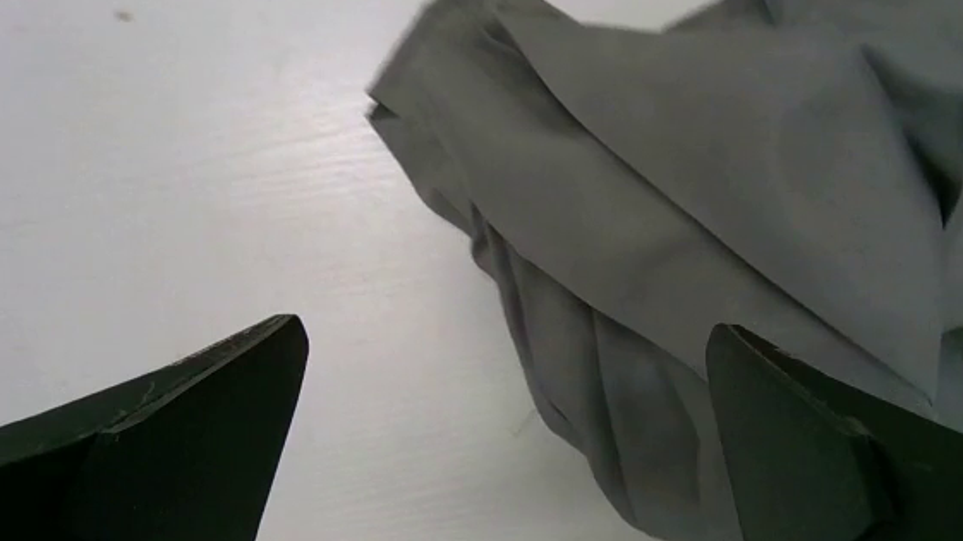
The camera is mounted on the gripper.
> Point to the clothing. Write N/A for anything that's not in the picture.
(x=723, y=155)
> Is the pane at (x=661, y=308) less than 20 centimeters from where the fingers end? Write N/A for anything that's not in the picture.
N/A
